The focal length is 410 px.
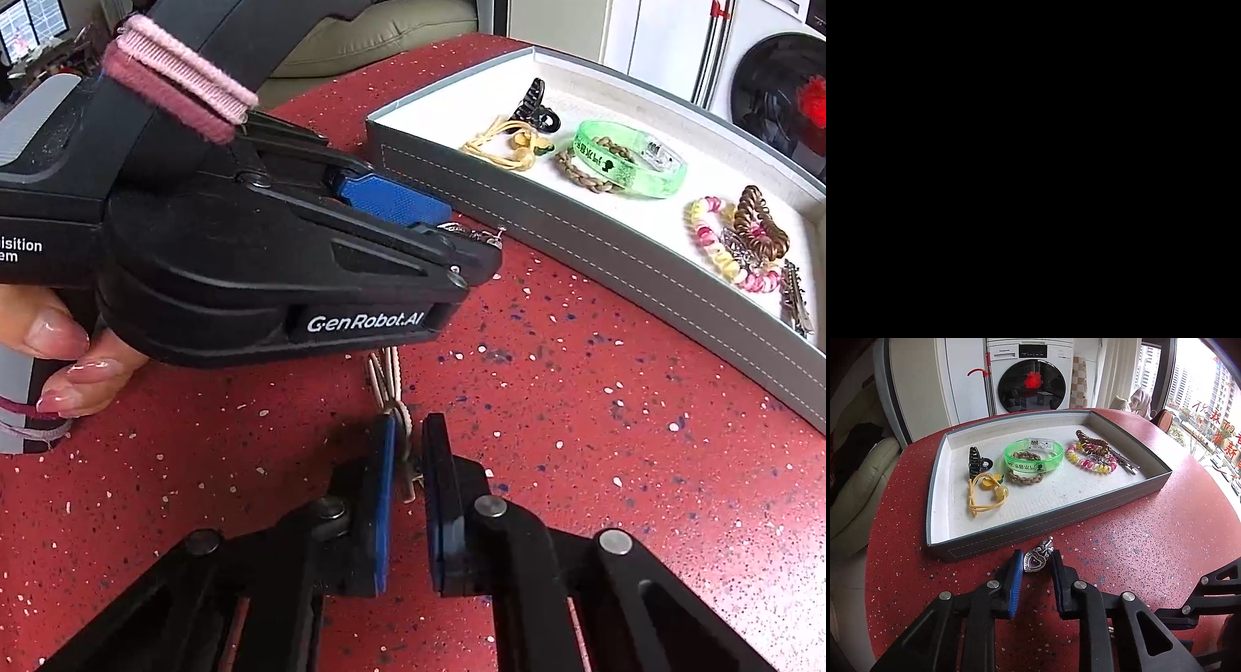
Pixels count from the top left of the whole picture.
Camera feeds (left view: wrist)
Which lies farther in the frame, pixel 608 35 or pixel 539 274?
pixel 608 35

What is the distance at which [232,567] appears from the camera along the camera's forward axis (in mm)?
63

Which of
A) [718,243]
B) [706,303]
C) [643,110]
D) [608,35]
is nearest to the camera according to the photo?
[706,303]

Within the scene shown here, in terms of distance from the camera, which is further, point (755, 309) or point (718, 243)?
point (718, 243)

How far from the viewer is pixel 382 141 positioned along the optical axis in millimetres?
194

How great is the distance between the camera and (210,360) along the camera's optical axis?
2.67 inches

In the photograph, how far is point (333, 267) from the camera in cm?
7.8

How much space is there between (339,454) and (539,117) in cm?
23.4

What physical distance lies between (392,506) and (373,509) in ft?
0.15

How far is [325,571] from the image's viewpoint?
67 mm

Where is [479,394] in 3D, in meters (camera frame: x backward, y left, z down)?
(-0.143, -0.024, 0.021)

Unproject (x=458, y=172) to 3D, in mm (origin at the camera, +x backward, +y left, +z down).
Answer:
(-177, -21, -75)

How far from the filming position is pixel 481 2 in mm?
800

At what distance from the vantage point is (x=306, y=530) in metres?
0.07

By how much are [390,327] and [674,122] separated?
0.31m

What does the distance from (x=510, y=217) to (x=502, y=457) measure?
106 millimetres

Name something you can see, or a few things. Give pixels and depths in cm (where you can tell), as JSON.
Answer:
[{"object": "tray", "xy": [616, 277], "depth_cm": 15.8}, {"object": "beige hair tie", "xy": [392, 387]}, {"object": "pendant", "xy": [472, 233]}]

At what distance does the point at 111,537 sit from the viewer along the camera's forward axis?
111 millimetres
